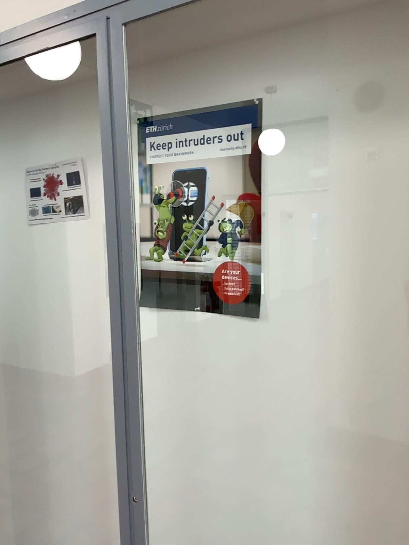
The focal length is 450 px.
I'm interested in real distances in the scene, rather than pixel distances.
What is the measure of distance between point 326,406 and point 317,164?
2.08 ft

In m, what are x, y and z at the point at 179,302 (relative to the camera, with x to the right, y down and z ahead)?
(-0.08, 0.11, 1.40)

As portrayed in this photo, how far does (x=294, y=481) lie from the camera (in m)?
1.26

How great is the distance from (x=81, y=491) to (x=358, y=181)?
4.81 ft

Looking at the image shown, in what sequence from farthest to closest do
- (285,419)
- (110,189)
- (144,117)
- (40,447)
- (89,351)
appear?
(40,447) > (89,351) > (144,117) > (285,419) > (110,189)

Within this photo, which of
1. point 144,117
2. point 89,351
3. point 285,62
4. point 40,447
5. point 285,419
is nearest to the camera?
point 285,62

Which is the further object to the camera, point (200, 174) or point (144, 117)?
point (144, 117)

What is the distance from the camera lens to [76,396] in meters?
1.67

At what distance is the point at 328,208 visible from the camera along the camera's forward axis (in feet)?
3.76

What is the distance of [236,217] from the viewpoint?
4.18 feet

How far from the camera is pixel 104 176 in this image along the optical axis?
1008 mm

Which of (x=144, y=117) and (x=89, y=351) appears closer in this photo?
(x=144, y=117)

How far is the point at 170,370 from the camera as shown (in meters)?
1.44

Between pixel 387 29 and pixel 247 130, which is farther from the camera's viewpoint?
pixel 247 130

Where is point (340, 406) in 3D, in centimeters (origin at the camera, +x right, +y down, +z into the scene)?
(36, 36, 118)

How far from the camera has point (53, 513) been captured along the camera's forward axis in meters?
1.78

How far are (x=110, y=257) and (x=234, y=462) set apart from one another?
2.47 ft

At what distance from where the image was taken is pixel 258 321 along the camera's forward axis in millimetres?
1277

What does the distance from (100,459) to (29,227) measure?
0.90 meters

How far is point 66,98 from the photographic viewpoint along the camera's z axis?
1546mm

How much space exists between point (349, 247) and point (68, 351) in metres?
1.08

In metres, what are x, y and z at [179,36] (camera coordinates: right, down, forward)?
(-0.06, -0.60, 1.18)

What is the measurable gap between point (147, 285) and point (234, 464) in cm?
60
